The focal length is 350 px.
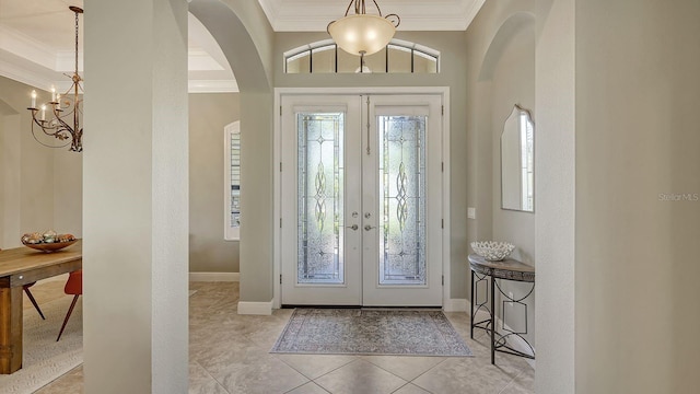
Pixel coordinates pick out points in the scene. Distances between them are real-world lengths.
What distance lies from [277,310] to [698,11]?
398 centimetres

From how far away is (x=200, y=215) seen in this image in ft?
17.6

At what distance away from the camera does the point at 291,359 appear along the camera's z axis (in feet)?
9.19

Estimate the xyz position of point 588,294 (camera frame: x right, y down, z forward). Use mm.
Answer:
(1051, 430, 1523)

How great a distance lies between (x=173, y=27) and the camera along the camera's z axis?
5.41 feet

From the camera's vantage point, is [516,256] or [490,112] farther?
[490,112]

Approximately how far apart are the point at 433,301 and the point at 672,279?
8.82 ft

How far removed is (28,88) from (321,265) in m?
4.90

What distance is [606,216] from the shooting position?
152cm

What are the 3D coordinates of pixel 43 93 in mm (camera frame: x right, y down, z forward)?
(-4520, -1523, 5105)

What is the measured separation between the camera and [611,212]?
151 cm

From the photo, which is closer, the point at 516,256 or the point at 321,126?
the point at 516,256

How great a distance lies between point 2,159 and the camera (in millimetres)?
4672

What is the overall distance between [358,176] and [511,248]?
179 centimetres

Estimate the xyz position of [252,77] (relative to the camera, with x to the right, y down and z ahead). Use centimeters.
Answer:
(-104, -128, 369)

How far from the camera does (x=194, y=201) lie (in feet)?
17.6

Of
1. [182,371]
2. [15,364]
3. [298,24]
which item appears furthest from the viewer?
[298,24]

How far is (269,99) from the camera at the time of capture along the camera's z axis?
12.7ft

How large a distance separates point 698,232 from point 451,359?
189 centimetres

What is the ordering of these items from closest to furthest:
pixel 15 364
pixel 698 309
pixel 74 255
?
pixel 698 309 < pixel 15 364 < pixel 74 255

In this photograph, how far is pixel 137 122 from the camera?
4.89 feet

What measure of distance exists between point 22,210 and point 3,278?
3204mm
